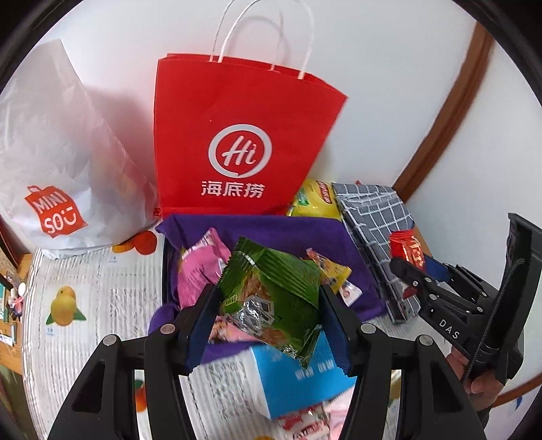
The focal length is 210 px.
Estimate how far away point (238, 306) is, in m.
0.10
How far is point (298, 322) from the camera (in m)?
0.10
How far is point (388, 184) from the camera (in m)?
0.61
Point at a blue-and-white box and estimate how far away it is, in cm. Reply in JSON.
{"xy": [291, 375], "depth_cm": 18.4}
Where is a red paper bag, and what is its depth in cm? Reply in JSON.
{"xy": [236, 135], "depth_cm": 23.8}
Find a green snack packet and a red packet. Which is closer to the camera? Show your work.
Green snack packet: pixel (271, 294), depth ≈ 9.5 cm
Red packet: pixel (406, 251), depth ≈ 17.5 cm
Depths: 9.5 < 17.5
Closer: green snack packet
